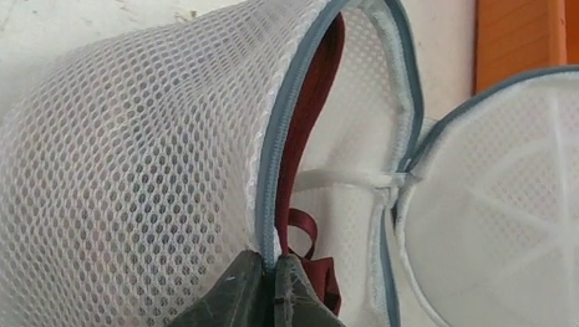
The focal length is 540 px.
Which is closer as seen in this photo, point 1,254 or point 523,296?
point 1,254

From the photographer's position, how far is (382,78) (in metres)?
0.24

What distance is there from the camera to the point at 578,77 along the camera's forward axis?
9.92 inches

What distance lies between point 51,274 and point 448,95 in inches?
18.15

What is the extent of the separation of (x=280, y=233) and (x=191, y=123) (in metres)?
0.04

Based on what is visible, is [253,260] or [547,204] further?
[547,204]

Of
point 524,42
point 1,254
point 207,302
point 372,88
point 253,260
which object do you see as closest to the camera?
point 207,302

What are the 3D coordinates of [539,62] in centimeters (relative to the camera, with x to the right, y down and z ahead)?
(23.2, -9.3, 50.4)

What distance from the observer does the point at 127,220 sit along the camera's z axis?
16.0cm

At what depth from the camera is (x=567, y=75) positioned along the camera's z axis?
0.25 meters

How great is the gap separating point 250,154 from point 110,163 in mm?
53

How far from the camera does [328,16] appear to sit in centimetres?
17.0

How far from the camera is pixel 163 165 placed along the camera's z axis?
0.530ft

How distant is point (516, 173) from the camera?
0.842ft

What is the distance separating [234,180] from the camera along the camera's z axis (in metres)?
0.14

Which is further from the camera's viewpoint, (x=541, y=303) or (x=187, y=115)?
(x=541, y=303)

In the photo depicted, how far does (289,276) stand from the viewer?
0.12 metres

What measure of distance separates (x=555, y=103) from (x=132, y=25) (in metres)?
0.22

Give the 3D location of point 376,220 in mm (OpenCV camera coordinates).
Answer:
(43, 29, 267)

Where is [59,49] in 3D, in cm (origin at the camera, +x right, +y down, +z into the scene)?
(-11.5, -5.7, 27.2)

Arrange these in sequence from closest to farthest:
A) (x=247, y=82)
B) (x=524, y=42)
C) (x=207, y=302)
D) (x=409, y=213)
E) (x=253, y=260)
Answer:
1. (x=207, y=302)
2. (x=253, y=260)
3. (x=247, y=82)
4. (x=409, y=213)
5. (x=524, y=42)

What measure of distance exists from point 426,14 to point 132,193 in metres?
0.46

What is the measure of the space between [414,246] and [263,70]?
0.509 feet
